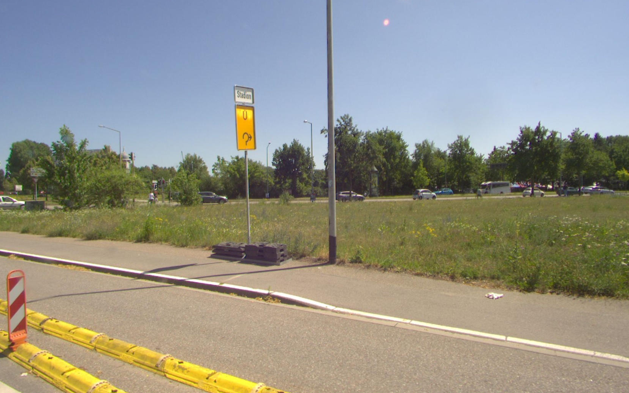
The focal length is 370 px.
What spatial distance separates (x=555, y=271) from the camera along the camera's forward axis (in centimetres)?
583

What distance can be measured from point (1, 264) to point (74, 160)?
19801mm

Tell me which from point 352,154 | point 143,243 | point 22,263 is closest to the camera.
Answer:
point 22,263

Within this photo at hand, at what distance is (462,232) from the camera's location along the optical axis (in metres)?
11.2

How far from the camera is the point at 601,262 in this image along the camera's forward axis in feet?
20.2

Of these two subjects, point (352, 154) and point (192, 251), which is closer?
point (192, 251)

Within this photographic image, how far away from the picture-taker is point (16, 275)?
7.01 meters

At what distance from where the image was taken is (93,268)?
7567 millimetres

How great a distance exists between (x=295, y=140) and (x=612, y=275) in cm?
6631

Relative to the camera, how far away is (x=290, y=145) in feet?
231

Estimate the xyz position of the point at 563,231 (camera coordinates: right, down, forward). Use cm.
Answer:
(611, 82, 945)

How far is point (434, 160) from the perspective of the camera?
7915cm

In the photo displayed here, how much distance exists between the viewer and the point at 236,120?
717 centimetres

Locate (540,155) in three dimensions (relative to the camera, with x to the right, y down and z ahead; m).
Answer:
(31.86, -5.58, 54.19)

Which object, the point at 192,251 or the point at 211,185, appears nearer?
the point at 192,251

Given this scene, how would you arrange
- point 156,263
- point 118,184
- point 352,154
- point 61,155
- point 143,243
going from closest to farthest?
point 156,263 < point 143,243 < point 61,155 < point 118,184 < point 352,154

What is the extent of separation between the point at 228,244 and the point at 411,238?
499 cm

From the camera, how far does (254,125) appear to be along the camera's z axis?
7.95 m

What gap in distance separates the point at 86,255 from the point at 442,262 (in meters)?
7.94

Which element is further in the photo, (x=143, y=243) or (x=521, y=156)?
(x=521, y=156)

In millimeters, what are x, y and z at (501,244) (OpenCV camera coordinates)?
(3853, 963, 7895)

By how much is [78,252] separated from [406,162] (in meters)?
70.8

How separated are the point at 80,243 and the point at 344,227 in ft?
26.1
